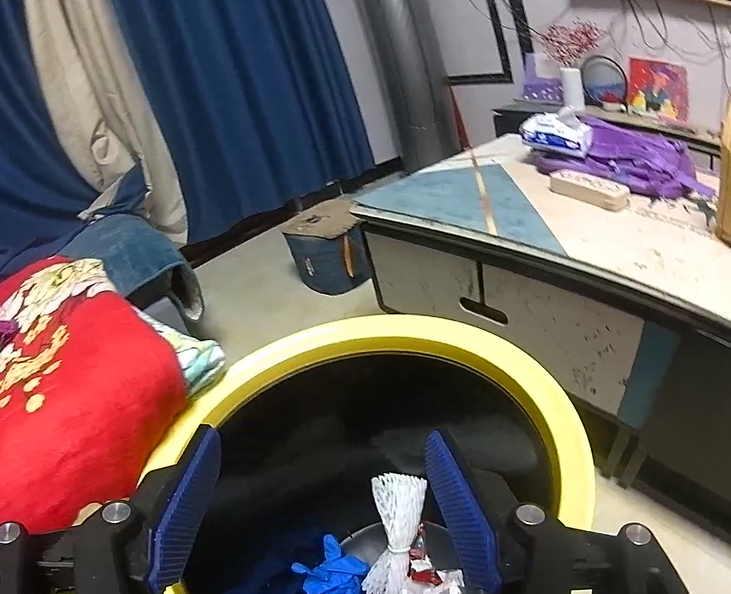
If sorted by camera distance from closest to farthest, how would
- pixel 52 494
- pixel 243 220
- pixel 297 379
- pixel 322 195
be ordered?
1. pixel 52 494
2. pixel 297 379
3. pixel 243 220
4. pixel 322 195

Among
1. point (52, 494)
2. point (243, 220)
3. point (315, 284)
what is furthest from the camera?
point (243, 220)

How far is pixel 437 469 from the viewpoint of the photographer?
4.05 inches

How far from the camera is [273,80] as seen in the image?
71.08 inches

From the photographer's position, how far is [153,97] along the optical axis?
151.3 cm

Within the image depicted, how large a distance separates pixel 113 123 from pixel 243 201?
2.574ft

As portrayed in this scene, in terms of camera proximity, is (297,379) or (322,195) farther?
(322,195)

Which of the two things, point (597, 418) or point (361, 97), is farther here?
point (361, 97)

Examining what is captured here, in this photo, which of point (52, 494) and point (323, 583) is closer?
point (52, 494)

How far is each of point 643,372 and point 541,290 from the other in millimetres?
200

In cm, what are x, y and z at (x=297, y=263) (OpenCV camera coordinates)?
(-24.4, -12.3, 141.5)

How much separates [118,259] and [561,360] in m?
1.038

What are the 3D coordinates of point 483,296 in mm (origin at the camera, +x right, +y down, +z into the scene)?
(204, -4, 668)

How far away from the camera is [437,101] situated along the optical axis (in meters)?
2.036

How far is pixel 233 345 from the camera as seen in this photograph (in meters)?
1.261

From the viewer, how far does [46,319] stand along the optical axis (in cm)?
31.2

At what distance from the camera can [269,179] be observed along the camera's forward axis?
1977mm

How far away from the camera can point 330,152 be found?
2.150 meters

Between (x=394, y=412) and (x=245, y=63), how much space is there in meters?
1.957

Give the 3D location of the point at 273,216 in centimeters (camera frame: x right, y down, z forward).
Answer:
(-49.7, -45.3, 212.9)

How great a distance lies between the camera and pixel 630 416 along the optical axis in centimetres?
50.4

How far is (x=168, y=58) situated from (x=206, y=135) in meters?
0.446

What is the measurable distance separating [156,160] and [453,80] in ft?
5.605
